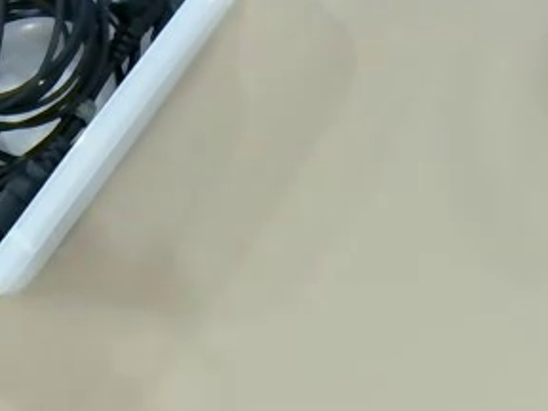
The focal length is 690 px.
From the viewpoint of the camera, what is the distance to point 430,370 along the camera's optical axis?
42.9cm

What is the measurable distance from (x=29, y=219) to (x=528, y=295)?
0.323m

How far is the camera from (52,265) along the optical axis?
425 mm

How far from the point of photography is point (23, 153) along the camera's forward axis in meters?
0.426

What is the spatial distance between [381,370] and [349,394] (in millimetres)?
26

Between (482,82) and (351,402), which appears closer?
(351,402)

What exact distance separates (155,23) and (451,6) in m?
0.225

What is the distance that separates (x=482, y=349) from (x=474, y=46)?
8.72 inches

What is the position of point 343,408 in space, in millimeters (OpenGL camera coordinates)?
(44, -126, -418)

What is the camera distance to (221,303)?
428 millimetres

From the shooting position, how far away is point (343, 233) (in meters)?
0.447

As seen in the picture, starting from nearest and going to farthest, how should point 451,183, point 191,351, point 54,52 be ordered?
point 54,52 → point 191,351 → point 451,183

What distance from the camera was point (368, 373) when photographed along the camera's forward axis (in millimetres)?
425

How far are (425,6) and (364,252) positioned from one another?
0.644 feet

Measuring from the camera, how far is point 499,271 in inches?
17.73

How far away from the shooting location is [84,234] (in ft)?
1.416

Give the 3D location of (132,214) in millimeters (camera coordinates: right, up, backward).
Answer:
(-91, -5, -438)

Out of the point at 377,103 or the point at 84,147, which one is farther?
the point at 377,103

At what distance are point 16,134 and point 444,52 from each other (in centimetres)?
30.4

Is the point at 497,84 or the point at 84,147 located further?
the point at 497,84

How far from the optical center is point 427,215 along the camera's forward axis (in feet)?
1.494

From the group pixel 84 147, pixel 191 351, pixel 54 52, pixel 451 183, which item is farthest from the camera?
pixel 451 183

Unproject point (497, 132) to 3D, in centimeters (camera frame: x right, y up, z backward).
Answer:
(15.9, 5.5, -47.7)
